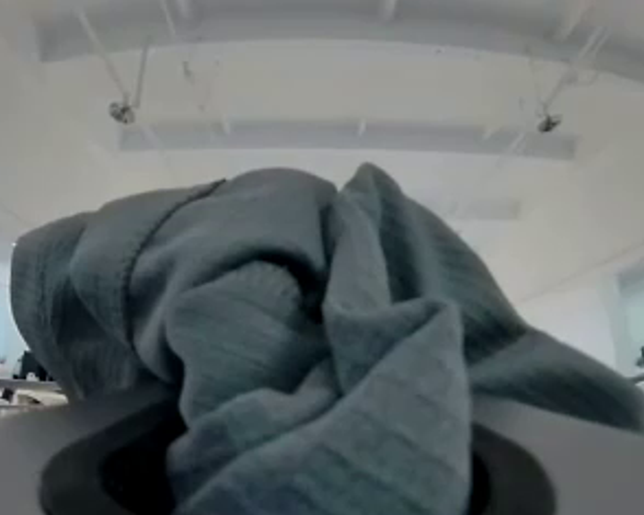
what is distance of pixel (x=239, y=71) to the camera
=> about 252.2 cm
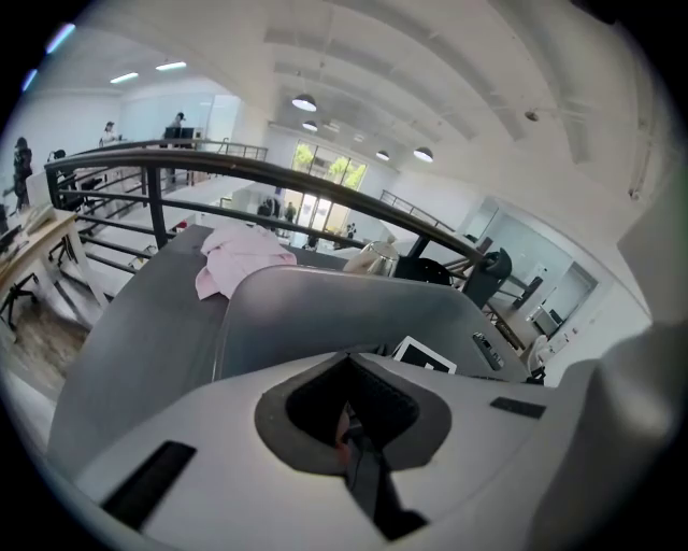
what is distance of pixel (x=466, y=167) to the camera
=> about 342.9 cm
